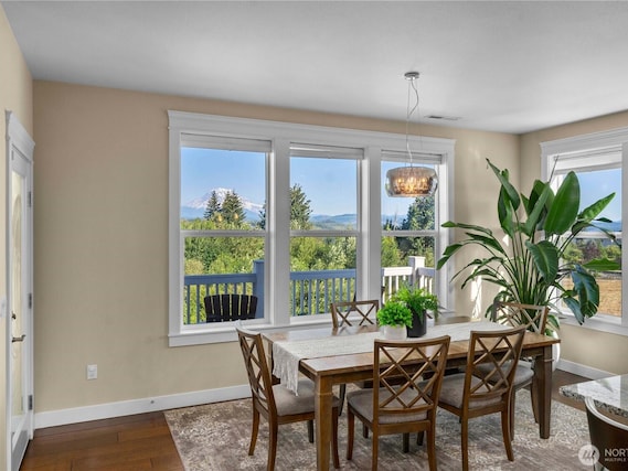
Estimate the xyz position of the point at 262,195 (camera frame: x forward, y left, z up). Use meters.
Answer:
(4.53, 0.49, 0.38)

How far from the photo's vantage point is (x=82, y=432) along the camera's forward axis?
3567 millimetres

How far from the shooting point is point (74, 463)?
310 centimetres

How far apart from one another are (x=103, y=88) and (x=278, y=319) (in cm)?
246

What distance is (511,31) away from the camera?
2.70 meters

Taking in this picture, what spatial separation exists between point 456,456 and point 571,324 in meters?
2.76

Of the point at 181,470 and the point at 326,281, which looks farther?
the point at 326,281

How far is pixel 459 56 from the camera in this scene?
10.2 ft

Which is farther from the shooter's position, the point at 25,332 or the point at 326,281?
the point at 326,281

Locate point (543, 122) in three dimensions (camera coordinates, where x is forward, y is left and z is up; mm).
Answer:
(5025, -2453, 1203)

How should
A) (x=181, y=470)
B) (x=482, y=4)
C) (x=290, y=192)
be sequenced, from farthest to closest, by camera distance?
(x=290, y=192), (x=181, y=470), (x=482, y=4)

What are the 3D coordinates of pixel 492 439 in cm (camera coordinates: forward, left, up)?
(337, -128, -146)

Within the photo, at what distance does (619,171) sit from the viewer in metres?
4.72

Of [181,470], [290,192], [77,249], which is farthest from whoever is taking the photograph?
[290,192]

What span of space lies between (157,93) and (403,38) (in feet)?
7.14

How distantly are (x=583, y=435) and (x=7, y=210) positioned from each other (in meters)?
4.04

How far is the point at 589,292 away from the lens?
13.6 feet

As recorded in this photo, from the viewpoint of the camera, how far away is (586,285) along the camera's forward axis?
4.17 metres

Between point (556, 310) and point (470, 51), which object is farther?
point (556, 310)

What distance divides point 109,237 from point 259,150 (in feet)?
4.95

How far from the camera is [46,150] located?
3.66 metres

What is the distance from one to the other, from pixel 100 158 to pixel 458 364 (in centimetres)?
309

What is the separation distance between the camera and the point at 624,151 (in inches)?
178
